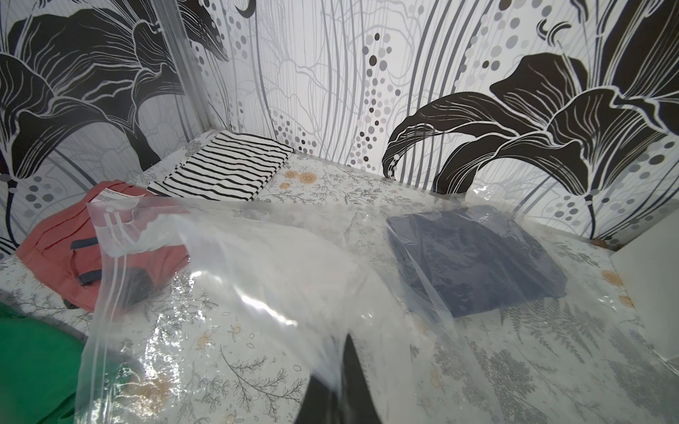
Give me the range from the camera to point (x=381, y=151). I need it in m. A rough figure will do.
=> approximately 0.55 meters
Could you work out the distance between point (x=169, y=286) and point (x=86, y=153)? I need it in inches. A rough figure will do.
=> approximately 14 inches
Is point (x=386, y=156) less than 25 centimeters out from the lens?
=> no
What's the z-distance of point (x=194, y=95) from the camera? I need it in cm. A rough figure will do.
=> approximately 62 centimeters
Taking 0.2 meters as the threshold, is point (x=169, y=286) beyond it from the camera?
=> yes
